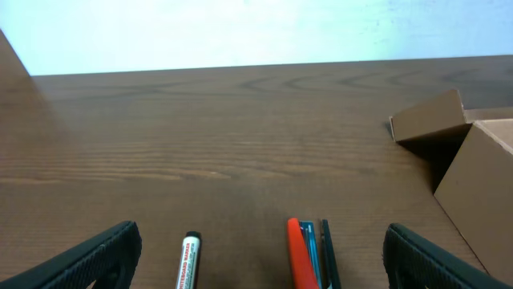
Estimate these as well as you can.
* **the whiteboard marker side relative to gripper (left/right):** Left
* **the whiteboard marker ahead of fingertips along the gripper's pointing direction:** 106 mm
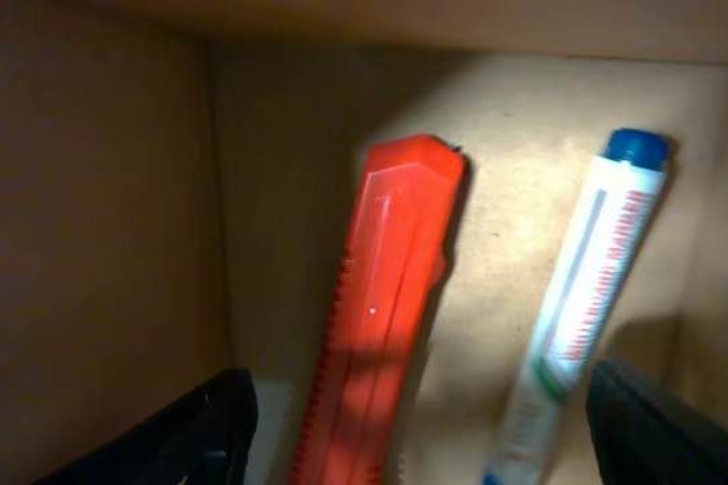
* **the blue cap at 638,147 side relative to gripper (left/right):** Right
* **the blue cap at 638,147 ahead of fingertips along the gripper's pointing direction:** 29 mm
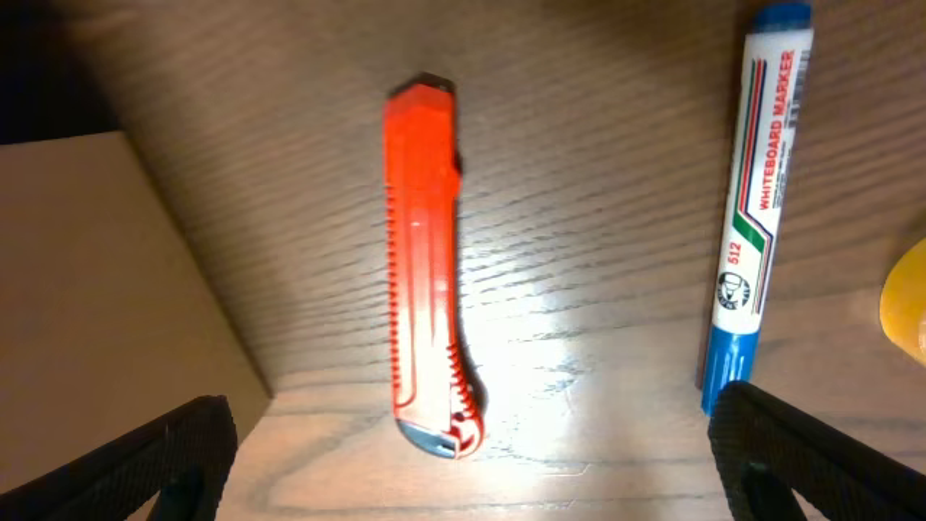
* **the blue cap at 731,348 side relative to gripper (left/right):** Right
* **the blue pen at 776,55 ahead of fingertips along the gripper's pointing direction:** 66 mm
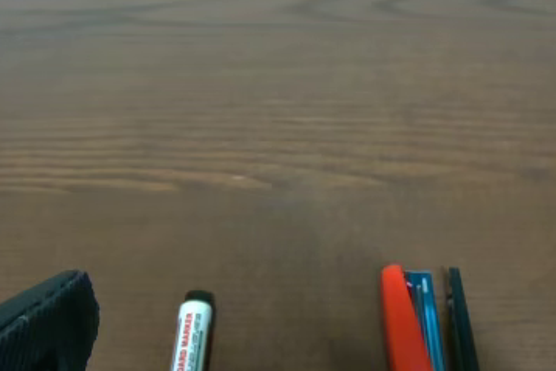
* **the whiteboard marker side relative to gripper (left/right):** Left
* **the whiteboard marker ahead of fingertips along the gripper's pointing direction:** 86 mm
